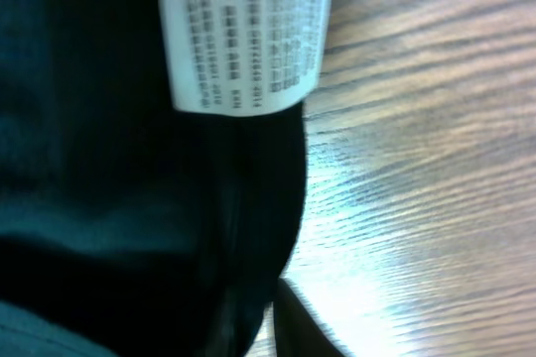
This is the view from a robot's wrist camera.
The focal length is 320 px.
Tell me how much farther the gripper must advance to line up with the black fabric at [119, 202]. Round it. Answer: approx. 2 inches
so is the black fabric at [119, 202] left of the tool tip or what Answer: yes
